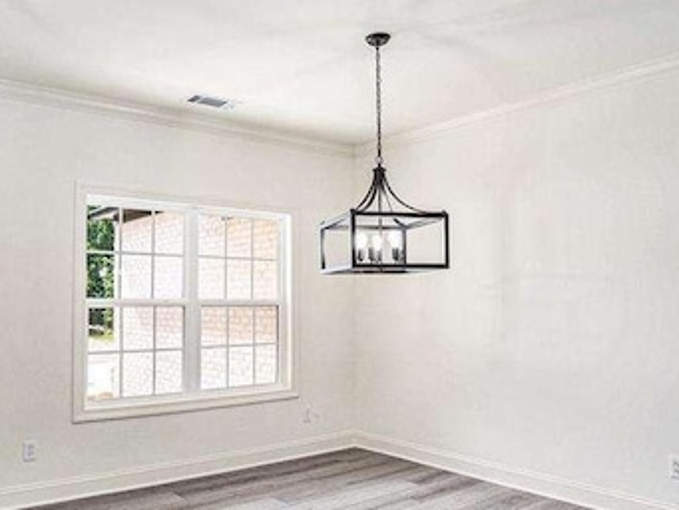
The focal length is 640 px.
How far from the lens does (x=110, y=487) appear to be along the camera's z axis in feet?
13.9

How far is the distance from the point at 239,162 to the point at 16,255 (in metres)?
2.02

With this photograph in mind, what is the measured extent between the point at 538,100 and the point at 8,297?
3907mm

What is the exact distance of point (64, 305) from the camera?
415cm

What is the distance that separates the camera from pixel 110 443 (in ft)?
14.1

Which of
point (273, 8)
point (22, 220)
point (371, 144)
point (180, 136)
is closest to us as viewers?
point (273, 8)

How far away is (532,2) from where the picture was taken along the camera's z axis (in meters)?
3.44

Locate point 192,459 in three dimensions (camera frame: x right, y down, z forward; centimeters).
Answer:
(-115, 159, 474)

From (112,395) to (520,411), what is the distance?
3033 mm

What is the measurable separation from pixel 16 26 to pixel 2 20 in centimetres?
9

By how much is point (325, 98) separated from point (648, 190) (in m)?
2.15

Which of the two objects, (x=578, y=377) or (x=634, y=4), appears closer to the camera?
(x=634, y=4)

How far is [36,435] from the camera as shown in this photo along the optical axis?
3.93m

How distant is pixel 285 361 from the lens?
555 cm

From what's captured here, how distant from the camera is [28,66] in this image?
378cm

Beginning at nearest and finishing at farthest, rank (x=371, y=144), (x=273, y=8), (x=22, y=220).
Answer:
(x=273, y=8) < (x=22, y=220) < (x=371, y=144)

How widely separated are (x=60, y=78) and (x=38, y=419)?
2.26 meters

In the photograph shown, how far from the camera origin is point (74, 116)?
14.2 ft

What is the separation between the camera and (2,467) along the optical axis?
12.3 feet

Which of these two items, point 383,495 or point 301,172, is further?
point 301,172

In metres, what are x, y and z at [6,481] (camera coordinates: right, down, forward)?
(-2.17, 1.48, 3.77)

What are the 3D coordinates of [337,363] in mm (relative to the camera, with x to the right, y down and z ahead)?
(-36, 1014, 5915)

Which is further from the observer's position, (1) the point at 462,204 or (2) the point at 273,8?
(1) the point at 462,204
